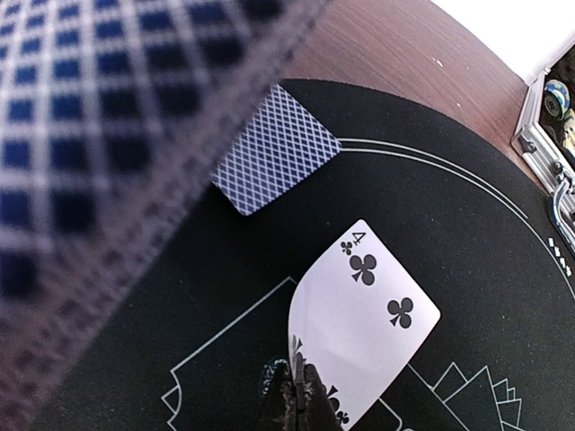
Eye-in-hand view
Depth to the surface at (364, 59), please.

20.0 centimeters

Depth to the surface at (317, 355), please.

10.8 centimeters

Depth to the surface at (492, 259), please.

15.2 centimeters

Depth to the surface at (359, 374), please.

10.8 centimeters

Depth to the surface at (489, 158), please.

19.0 centimeters

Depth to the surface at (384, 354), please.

11.4 centimeters

